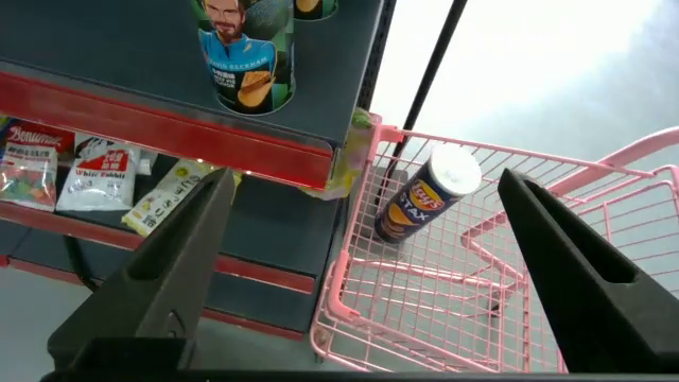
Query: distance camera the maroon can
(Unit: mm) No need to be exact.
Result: Not in the image.
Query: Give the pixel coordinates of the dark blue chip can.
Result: (421, 200)
